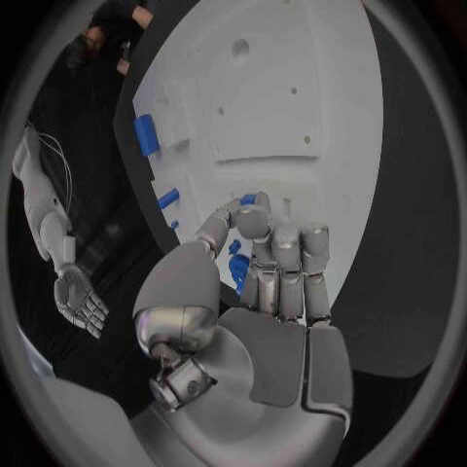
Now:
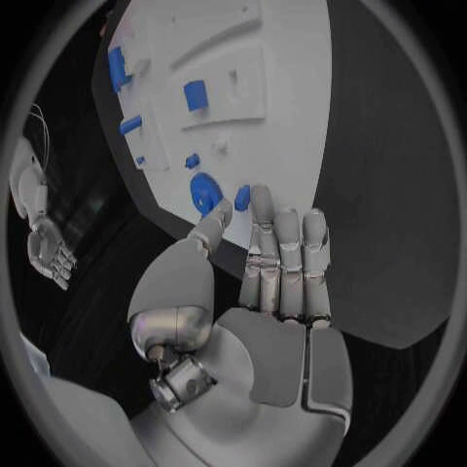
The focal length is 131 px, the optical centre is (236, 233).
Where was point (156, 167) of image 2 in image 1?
[191, 236]
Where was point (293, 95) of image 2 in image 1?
[335, 224]
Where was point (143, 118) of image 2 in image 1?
[180, 192]
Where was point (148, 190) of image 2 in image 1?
[175, 242]
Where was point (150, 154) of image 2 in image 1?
[185, 221]
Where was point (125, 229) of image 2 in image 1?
[143, 260]
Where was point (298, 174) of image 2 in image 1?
[329, 275]
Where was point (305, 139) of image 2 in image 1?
[338, 255]
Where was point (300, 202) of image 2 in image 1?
[327, 291]
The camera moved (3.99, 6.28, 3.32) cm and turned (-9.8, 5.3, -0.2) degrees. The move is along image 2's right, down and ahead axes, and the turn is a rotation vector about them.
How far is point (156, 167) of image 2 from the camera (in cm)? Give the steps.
Same point in image 1: (191, 236)
Lens distortion: too large to triangulate
Depth by eye ≈ 21.5 cm
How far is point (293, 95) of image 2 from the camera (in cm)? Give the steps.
Same point in image 1: (335, 224)
Lens distortion: too large to triangulate
Depth by eye ≈ 7.5 cm
